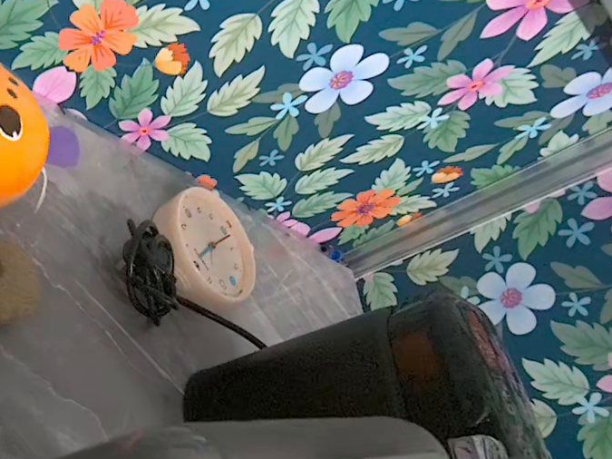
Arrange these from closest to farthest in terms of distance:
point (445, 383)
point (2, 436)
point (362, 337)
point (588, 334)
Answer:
1. point (2, 436)
2. point (445, 383)
3. point (362, 337)
4. point (588, 334)

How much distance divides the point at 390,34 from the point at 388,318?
0.30 meters

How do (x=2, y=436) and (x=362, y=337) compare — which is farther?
(x=362, y=337)

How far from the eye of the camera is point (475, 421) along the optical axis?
0.46 metres

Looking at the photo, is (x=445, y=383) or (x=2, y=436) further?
(x=445, y=383)

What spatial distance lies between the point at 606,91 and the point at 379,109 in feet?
0.82

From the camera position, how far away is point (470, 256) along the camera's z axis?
3.277 ft

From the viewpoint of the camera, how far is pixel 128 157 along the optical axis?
647 mm

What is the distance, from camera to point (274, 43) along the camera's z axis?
64.5 cm

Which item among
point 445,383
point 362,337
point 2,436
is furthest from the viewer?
point 362,337

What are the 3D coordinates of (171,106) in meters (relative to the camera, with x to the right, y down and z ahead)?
(-0.145, -0.126, 0.666)

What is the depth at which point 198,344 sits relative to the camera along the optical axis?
24.17 inches

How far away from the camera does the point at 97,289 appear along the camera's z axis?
521 millimetres

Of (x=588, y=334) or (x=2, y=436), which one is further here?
(x=588, y=334)

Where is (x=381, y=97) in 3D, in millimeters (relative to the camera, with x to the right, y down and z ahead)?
(70, -135, 761)

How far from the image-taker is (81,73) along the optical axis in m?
0.59

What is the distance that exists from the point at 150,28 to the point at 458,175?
508mm

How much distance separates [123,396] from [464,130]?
1.771 feet

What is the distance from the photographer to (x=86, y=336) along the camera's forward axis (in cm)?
48.6

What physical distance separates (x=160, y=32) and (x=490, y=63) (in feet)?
1.19

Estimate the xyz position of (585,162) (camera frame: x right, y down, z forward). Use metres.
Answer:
(0.315, -0.072, 0.936)

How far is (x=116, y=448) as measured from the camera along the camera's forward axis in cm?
13.9

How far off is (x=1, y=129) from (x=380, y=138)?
534 millimetres
